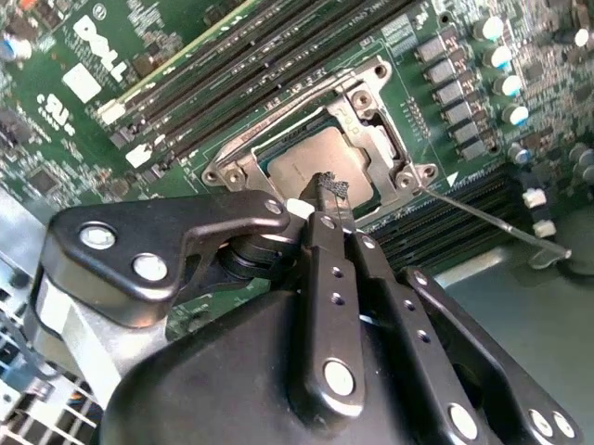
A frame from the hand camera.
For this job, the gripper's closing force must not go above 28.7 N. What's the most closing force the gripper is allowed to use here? 28.7 N at most
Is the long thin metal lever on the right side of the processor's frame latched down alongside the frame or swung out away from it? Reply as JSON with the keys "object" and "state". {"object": "metal lever", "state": "swung out"}
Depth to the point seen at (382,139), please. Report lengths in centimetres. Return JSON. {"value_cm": 16.7}
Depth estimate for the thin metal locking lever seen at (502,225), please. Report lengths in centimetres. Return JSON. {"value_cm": 14.1}
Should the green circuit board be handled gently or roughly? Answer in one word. Gently
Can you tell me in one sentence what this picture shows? A black robotic gripper reaches over a green Dell computer motherboard, with its fingertips near the processor in its metal frame.
